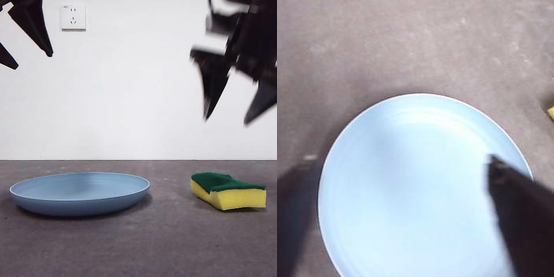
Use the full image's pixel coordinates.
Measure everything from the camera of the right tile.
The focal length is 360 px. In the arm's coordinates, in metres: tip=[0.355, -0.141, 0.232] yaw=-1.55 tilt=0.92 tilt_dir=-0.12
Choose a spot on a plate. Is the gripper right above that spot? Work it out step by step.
Plate: at (412, 190)
Where the gripper would land: (360, 261)
Offset right in the image ~ 0.045 m
Offset up in the image ~ 0.061 m
Image right, in the arm's axes = (cos(yaw), sin(yaw)) = (cos(-1.55), sin(-1.55)) = (0.021, -1.000)
Image up, in the arm's axes = (-sin(yaw), cos(yaw)) = (1.000, 0.021)
Move = offset right * image right + offset up * image up = 0.045 * (0.021, -1.000) + 0.061 * (1.000, 0.021) = (0.062, -0.044) m
Goal = tip + move = (0.355, -0.141) + (0.062, -0.044) = (0.417, -0.185) m
Length of the move = sqrt(0.062**2 + (-0.044)**2) = 0.076 m
Lined up (within 0.02 m)? 0.076 >= 0.02, so no
